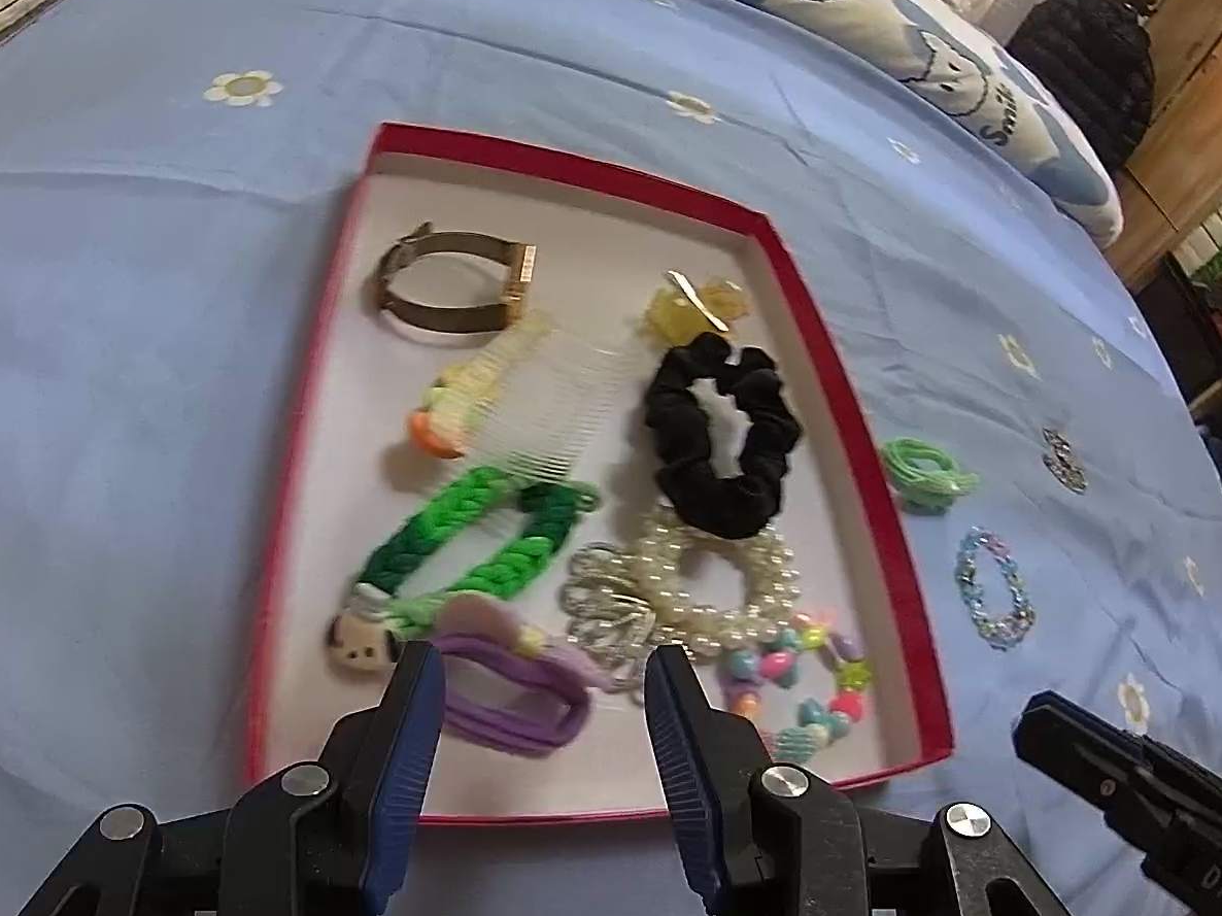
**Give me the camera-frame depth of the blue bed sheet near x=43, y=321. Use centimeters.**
17.9 centimeters.

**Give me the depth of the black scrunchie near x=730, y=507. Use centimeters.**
19.2 centimeters.

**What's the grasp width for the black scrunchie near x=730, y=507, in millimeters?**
52 millimeters.

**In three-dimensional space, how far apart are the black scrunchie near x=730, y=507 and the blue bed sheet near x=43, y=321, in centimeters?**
25.8 centimeters.

